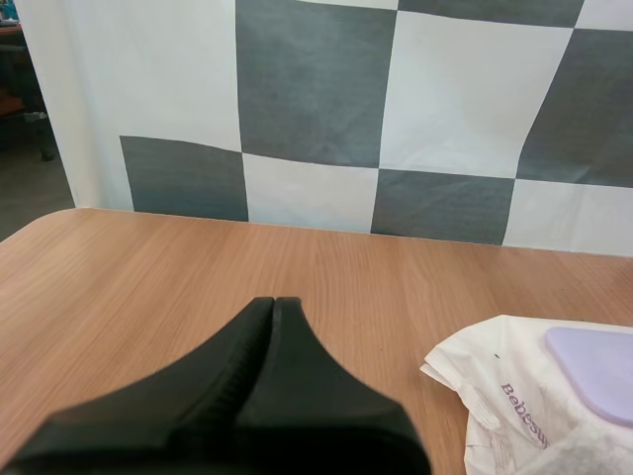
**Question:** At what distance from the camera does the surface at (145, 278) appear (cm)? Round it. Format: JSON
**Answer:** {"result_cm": 36}

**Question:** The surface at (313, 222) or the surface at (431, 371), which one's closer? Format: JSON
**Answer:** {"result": "surface at (431, 371)"}

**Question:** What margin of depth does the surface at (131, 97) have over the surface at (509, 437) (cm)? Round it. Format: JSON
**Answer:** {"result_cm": 21}

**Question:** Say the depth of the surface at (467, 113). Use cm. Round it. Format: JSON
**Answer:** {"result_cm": 40}

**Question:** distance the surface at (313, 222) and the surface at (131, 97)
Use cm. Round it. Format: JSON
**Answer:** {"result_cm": 25}

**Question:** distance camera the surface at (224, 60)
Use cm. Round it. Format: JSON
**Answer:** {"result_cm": 39}

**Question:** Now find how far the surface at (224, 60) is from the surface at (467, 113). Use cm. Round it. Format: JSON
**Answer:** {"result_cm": 26}

